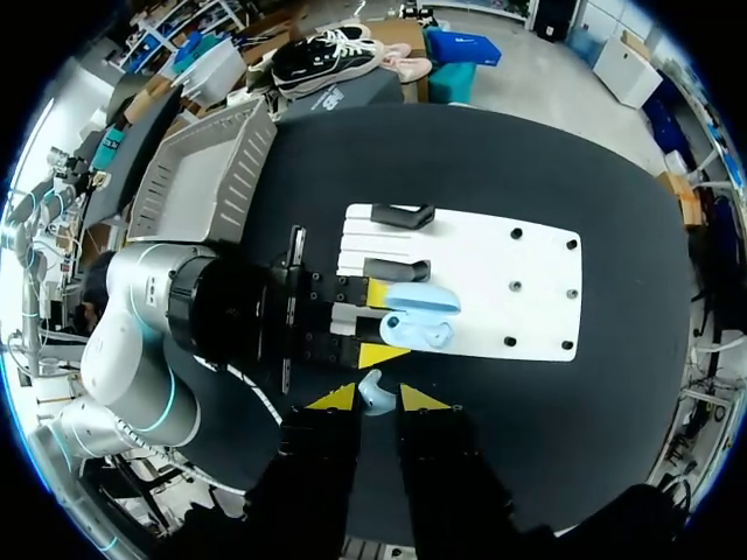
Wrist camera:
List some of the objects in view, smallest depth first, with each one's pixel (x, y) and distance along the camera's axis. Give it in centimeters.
white plastic board: [517, 285], 23.7 cm
gray plastic crate: [200, 183], 36.0 cm

